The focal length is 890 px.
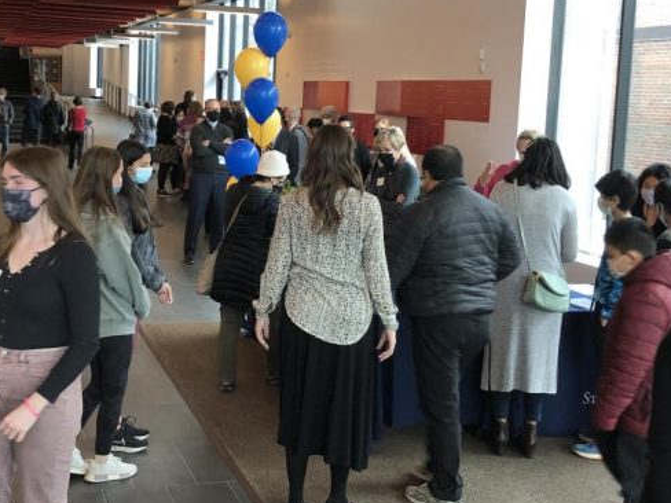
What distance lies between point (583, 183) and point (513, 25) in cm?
153

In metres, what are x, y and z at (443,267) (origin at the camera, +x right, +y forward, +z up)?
(0.43, 3.65, -0.06)

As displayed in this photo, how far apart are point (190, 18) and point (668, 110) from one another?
14021 mm

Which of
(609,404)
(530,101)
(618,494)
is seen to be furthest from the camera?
(530,101)

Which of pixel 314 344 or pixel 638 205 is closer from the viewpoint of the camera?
pixel 314 344

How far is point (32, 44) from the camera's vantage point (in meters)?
29.6

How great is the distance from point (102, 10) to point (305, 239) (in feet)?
40.6

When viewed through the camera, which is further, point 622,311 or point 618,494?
point 618,494

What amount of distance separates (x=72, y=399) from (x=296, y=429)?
3.74ft

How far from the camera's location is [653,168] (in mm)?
4643

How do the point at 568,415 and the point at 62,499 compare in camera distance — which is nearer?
the point at 62,499

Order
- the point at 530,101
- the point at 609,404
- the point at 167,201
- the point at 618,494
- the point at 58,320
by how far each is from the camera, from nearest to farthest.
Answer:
the point at 58,320
the point at 609,404
the point at 618,494
the point at 530,101
the point at 167,201

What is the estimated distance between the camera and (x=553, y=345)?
4320 mm

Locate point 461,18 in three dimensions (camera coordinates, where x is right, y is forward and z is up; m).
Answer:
(1.24, 8.77, 2.31)

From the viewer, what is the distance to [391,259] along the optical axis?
146 inches

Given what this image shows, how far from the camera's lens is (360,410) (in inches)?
137

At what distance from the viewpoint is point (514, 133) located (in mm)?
7919

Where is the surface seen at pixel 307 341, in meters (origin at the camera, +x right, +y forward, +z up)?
(-0.11, 3.36, -0.34)

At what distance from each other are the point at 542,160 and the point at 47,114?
50.2 ft

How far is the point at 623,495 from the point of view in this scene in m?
3.51

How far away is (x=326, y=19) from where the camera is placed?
40.6ft

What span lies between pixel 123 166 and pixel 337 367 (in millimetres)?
1186

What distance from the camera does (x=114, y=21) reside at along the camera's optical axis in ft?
53.8
